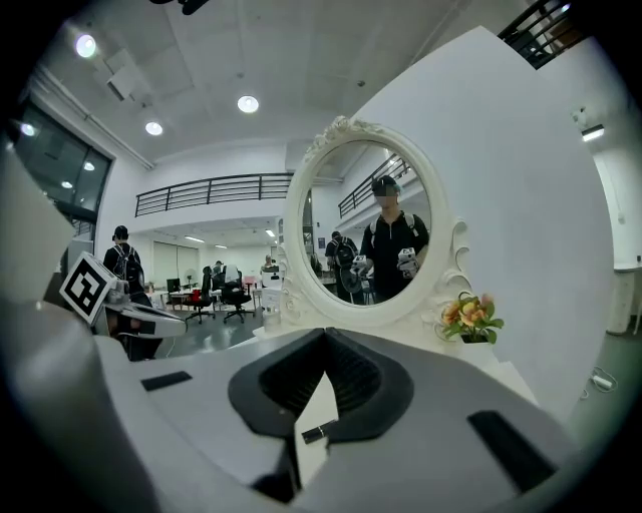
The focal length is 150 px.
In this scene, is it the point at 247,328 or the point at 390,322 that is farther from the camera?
the point at 247,328

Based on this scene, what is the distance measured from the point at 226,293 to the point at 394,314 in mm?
3378

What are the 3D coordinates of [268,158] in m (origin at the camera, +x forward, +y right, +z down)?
(3.857, -1.650, -2.845)

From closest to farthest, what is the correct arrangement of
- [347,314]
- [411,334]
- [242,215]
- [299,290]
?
[411,334] → [347,314] → [299,290] → [242,215]

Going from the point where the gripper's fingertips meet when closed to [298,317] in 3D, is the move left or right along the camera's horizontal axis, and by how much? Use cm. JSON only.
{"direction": "left", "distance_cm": 9.2}

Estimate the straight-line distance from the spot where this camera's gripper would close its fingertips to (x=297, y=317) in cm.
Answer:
48.9

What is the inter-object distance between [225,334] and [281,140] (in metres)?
5.205

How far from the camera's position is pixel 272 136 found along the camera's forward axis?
3743 mm

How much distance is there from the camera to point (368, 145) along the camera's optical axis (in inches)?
17.90

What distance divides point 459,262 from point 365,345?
1.240 feet

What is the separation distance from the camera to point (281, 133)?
3740 mm

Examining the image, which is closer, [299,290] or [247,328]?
[299,290]

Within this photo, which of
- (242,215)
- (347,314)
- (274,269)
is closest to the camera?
(347,314)

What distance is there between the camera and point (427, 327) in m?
0.332

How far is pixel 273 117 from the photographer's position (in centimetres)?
323.7

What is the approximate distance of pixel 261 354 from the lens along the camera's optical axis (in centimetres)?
6.8

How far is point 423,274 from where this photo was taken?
1.117 feet

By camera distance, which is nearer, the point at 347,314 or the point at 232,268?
the point at 347,314

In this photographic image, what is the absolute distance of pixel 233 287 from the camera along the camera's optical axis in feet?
9.603

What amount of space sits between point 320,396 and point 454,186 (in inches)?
24.74

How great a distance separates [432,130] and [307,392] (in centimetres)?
59.5

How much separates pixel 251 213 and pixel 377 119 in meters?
3.936

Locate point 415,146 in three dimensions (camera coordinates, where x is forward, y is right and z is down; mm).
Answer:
(333, 255, -306)

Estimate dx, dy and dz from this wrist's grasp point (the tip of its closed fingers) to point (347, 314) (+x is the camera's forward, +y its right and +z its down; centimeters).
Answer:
(33.4, 7.7, 12.5)

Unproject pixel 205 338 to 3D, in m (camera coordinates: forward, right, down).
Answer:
(1.824, -1.858, 1.288)

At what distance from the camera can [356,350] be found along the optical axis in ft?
0.239

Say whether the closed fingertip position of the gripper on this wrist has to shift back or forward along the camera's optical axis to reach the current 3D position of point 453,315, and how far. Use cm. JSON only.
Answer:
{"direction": "forward", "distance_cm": 14.6}
